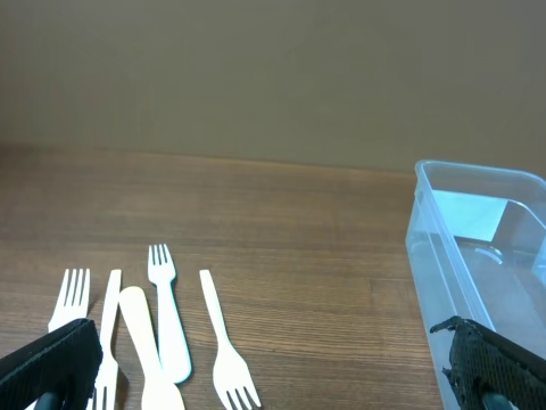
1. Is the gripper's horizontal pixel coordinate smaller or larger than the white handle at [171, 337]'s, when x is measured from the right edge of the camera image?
Smaller.
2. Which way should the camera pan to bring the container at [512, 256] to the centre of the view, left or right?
Right.
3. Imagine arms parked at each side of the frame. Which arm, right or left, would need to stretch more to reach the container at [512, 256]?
Left.
